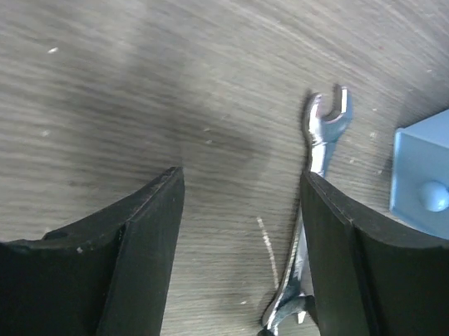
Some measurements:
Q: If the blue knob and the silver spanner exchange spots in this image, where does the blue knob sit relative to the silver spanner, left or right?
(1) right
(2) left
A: (2)
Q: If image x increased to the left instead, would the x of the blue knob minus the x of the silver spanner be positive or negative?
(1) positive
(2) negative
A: (2)
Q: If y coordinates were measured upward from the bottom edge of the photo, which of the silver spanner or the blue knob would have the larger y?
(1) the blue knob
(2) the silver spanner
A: (2)
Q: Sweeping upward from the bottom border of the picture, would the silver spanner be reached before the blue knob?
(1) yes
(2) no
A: (2)
